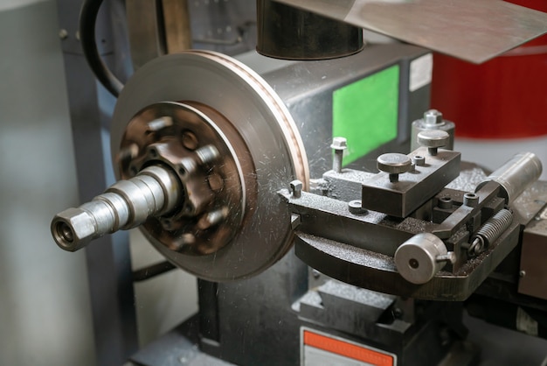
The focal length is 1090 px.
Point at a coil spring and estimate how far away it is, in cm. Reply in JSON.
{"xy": [495, 227], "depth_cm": 141.5}
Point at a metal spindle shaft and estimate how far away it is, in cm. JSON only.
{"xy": [117, 207], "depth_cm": 143.7}
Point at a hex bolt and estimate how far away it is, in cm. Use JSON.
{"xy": [338, 152], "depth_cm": 154.4}
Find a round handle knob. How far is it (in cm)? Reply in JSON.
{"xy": [421, 257], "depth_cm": 129.5}
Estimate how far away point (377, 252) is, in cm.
140.0
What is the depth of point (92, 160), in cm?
199.8
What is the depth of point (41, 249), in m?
2.146
